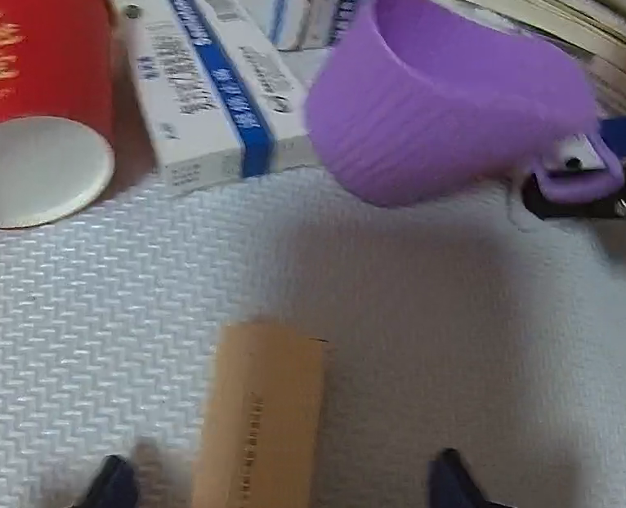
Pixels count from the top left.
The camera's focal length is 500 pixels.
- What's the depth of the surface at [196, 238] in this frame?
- ~15.3 centimetres
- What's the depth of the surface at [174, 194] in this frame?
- ~15.8 centimetres
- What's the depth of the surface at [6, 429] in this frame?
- ~11.1 centimetres
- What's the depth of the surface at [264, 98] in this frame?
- ~16.7 centimetres
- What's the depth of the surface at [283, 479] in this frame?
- ~10.2 centimetres
